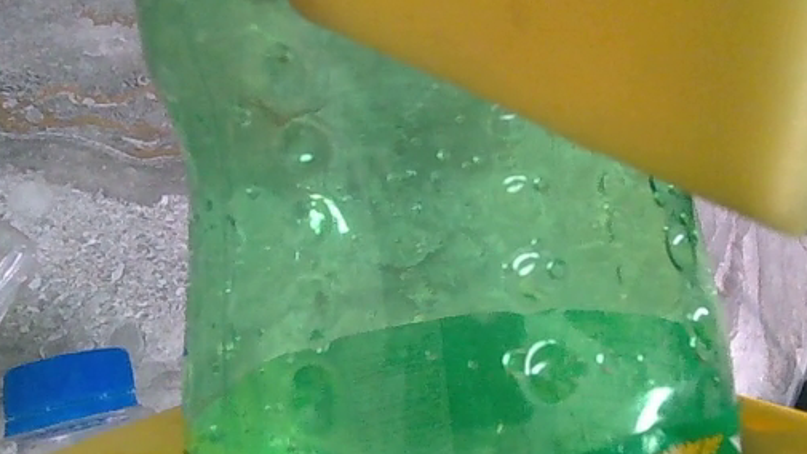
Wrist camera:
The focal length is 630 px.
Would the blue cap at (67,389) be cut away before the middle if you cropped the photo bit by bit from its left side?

yes

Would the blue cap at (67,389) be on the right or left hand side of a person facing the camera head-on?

right

